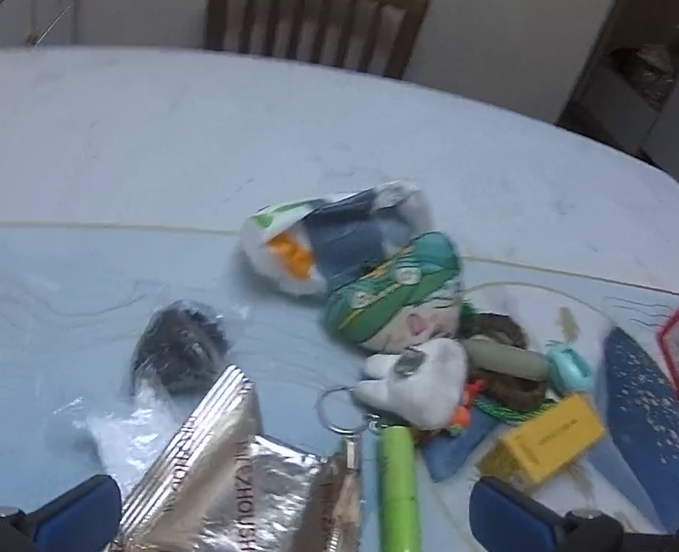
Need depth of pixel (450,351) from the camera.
~264 mm

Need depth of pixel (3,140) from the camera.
~370 mm

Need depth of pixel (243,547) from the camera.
~179 mm

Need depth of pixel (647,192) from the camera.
~600 mm

